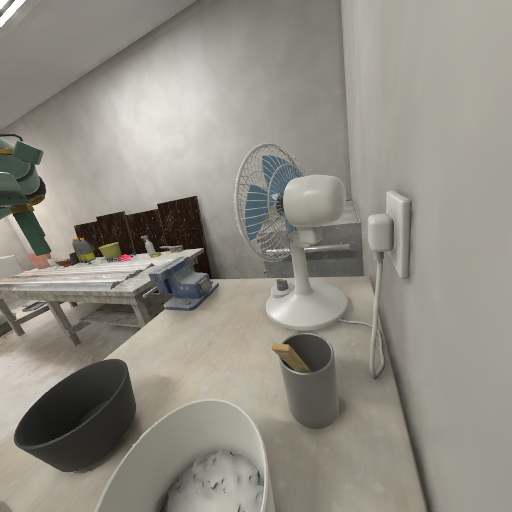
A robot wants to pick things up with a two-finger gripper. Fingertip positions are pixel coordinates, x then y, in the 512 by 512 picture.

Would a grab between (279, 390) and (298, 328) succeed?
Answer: Yes

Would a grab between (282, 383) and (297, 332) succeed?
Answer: Yes

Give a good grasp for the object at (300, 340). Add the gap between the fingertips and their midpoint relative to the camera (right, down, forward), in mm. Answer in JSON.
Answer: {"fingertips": [[284, 391], [308, 325]], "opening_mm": 88, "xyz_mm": [43, 100, 220]}

